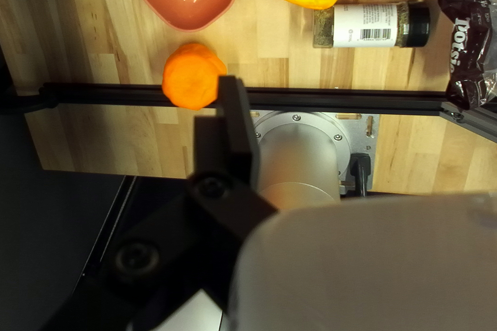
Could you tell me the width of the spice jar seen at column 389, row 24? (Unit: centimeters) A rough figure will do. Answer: That'd be about 4 cm.
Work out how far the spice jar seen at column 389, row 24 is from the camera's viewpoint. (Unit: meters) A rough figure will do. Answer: I'd estimate 0.46 m.
